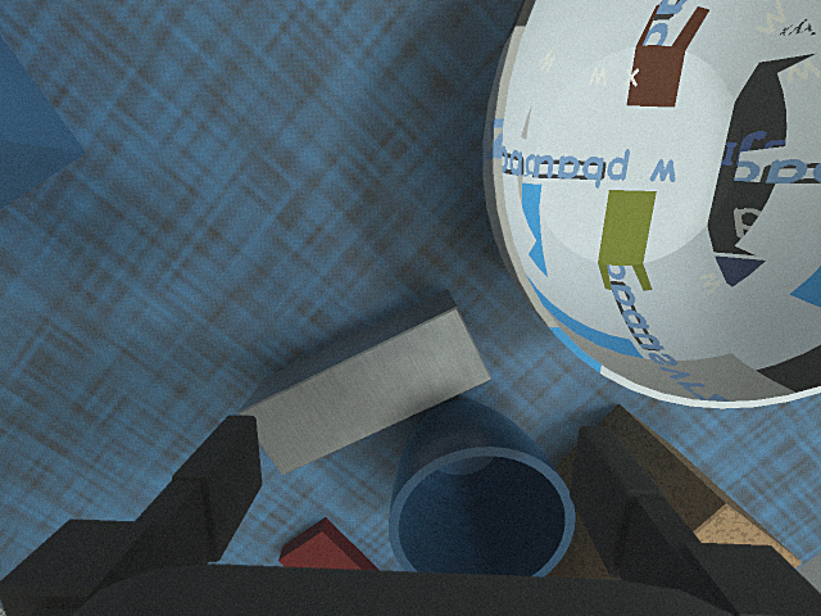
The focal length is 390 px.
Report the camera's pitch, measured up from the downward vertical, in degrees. 15°
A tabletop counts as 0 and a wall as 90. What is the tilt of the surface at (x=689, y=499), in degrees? 90°
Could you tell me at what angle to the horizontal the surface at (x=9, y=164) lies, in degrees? 90°
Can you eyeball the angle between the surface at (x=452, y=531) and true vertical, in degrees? 11°
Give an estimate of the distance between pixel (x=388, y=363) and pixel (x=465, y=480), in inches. 4 in
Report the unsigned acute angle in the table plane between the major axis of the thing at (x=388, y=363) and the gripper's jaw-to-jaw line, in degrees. 28°
